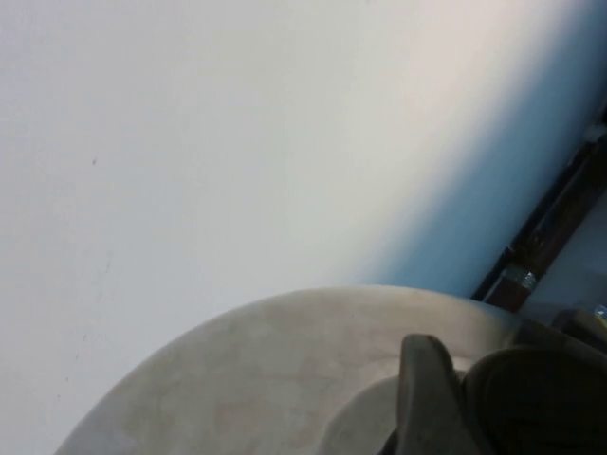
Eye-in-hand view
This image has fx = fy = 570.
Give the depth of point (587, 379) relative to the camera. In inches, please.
Roughly 4.3 in from the viewpoint.
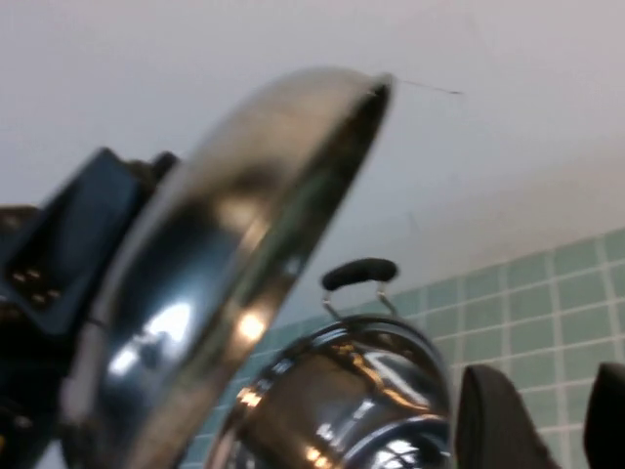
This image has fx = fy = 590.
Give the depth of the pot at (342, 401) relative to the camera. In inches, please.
Roughly 20.7 in from the viewpoint.
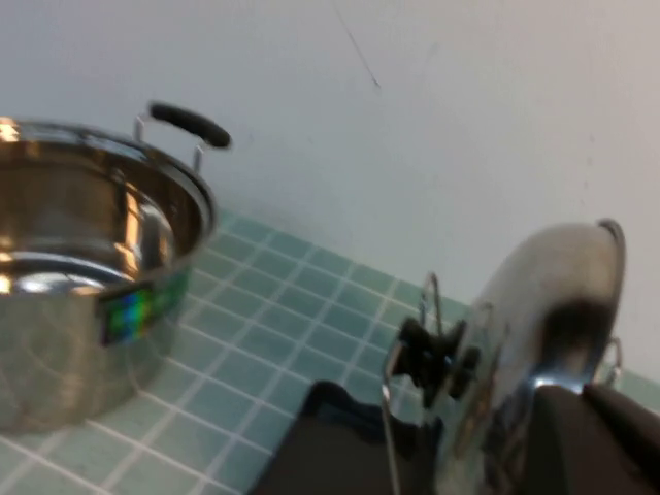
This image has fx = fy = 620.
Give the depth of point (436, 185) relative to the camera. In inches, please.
Roughly 24.3 in from the viewpoint.
